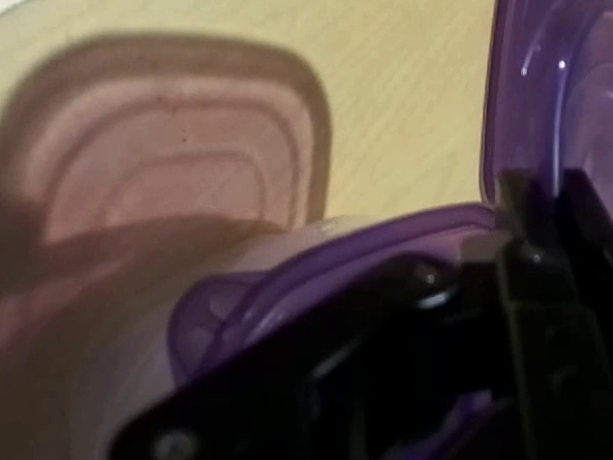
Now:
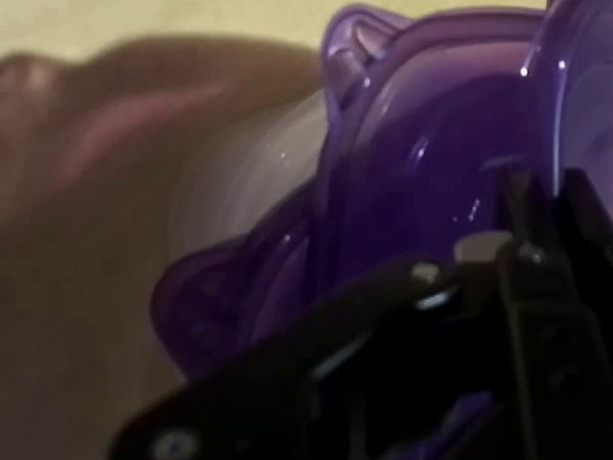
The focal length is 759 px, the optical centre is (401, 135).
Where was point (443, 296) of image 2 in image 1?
on the gripper
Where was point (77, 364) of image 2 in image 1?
out of view
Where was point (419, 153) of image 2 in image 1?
hidden
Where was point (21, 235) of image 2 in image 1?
out of view
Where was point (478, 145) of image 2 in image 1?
hidden
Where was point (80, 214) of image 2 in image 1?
out of view
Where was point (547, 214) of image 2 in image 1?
on the gripper
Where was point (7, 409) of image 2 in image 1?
out of view
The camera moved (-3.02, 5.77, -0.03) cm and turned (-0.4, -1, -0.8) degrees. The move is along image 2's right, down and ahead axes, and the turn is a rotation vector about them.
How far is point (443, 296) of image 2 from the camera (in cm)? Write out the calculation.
Same point in image 1: it moves with the camera, so can't triangulate
Estimated depth ≈ 11.8 cm
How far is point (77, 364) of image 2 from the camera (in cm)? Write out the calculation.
Same point in image 1: out of view, so can't triangulate
Estimated depth ≈ 24.5 cm
